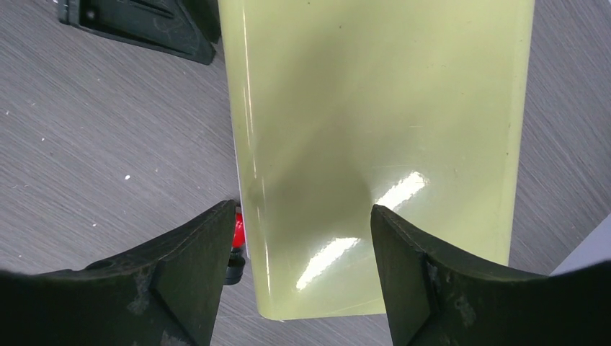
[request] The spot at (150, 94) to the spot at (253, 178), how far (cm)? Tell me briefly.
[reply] Roughly 20.8 cm in a straight line.
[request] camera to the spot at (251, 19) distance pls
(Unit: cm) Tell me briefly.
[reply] 14.1 cm or so.
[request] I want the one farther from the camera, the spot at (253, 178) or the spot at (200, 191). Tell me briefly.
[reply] The spot at (200, 191) is the more distant one.
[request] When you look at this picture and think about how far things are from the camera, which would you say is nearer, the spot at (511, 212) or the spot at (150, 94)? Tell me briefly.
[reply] The spot at (511, 212), I think.
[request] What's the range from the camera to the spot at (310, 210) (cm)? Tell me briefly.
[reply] Roughly 16.0 cm.
